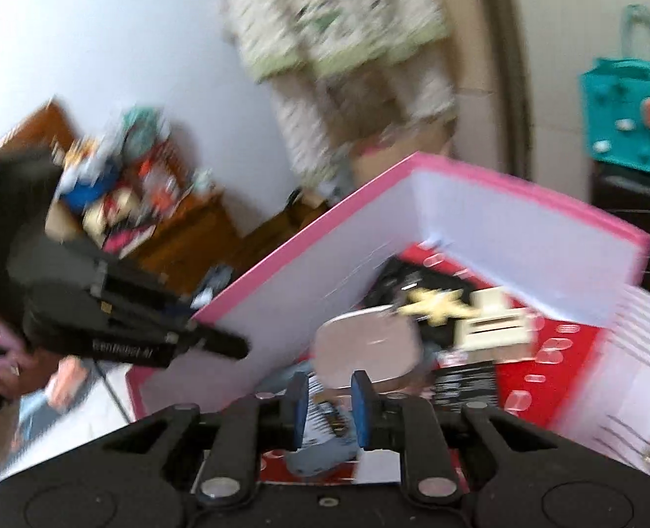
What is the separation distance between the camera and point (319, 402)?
248mm

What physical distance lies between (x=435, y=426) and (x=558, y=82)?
98.4 cm

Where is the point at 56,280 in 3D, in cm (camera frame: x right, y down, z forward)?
(-14.8, 0.5, 16.3)

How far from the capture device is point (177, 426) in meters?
0.07

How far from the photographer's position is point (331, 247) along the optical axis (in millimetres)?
288

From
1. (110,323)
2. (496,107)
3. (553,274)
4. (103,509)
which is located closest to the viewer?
(103,509)

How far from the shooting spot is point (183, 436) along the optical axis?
7.1 centimetres

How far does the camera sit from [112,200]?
40.91 inches

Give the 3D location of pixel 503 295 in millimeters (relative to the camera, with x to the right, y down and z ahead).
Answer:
(133, 21, 249)

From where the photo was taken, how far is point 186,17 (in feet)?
3.59

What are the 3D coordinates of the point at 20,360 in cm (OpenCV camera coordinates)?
(-18.4, 5.2, 15.8)

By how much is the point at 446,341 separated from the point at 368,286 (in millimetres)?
96

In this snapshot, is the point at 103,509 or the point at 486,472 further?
the point at 486,472

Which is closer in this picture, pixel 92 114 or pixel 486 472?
pixel 486 472

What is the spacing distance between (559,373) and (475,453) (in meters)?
0.19

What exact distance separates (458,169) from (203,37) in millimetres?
1342

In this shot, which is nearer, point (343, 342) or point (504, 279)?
point (343, 342)

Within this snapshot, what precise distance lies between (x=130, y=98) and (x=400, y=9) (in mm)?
957

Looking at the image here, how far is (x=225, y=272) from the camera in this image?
3.522 ft

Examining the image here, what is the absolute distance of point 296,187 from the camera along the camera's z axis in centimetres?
173.4

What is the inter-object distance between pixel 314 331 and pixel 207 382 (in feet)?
0.33

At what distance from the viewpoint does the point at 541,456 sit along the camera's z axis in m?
0.06

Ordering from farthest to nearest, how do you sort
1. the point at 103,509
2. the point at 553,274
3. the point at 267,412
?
the point at 553,274 → the point at 267,412 → the point at 103,509
